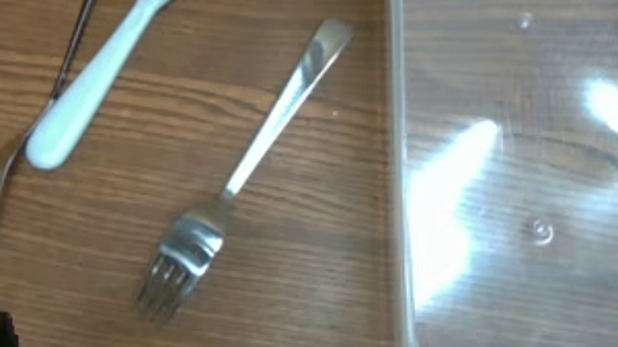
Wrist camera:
By my estimate, point <267, 228> is 352 millimeters from the camera.
By my estimate, point <204, 226> is 350 millimeters from the camera.
By my estimate, point <594, 280> is 352 millimeters from the camera.
By my estimate, point <575, 343> is 346 millimeters from the camera.
By my estimate, point <265, 140> is 358 millimeters from the camera.
By my estimate, point <584, 146> is 364 millimeters from the camera.
